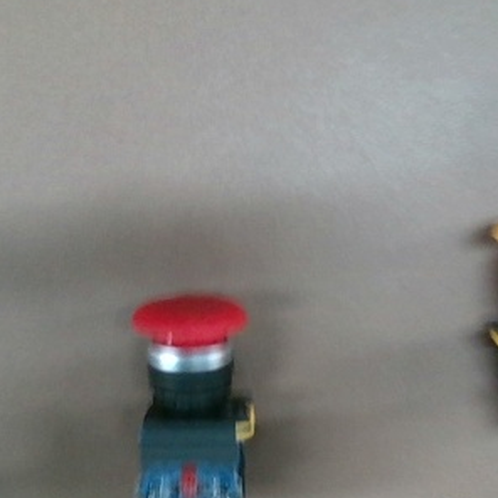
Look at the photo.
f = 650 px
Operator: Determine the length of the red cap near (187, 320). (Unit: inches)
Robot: About 1.5 inches, I think.
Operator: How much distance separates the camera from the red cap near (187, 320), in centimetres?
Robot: Its depth is about 21.5 centimetres.
